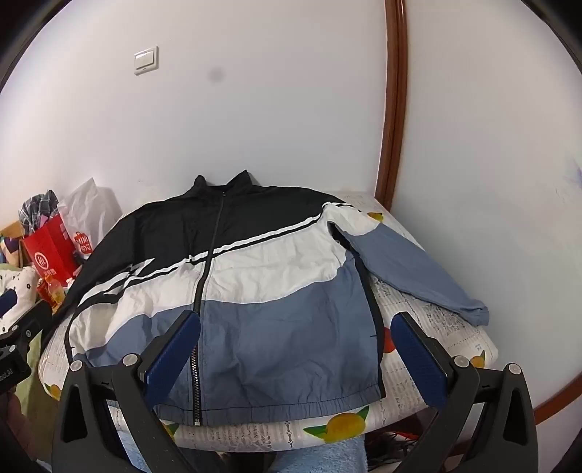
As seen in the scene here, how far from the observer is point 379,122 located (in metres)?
0.65

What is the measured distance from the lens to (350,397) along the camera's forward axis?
0.747 feet

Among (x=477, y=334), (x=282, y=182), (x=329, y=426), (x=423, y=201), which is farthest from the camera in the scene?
(x=282, y=182)

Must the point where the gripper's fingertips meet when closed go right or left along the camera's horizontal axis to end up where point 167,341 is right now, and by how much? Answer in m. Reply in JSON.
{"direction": "left", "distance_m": 0.054}

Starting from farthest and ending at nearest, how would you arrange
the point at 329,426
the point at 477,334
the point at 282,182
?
the point at 282,182 > the point at 477,334 > the point at 329,426

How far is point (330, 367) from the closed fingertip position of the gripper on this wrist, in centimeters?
18.4

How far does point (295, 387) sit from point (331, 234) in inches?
13.42

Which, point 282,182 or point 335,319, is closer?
point 335,319

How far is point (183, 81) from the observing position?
48.8 centimetres

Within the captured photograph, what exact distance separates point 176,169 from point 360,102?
65.2 cm

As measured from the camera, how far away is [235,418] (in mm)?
207

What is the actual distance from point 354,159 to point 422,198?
277 mm

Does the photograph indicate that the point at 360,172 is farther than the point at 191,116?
Yes

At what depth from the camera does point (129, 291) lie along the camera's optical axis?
0.34 m

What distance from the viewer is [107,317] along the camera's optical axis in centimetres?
29.0

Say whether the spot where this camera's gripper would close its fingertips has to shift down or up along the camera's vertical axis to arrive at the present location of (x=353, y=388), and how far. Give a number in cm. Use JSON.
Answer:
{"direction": "down", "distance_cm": 14.1}

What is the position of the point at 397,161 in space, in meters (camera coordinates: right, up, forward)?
(0.360, 0.302, 0.685)

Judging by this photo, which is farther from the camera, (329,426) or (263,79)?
(263,79)

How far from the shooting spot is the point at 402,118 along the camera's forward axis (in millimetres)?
590

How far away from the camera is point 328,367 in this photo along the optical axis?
0.26 m

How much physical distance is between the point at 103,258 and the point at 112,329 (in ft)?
0.78

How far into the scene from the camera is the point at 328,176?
763mm

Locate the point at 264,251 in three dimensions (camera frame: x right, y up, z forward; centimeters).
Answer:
(-6.4, -0.9, 47.8)

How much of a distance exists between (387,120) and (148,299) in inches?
32.82

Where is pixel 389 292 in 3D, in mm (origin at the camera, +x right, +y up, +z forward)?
(177, -83, 389)

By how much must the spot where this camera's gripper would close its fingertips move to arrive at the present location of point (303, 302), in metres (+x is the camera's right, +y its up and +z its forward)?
(0.013, -0.051, 0.222)

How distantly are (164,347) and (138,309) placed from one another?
0.33 meters
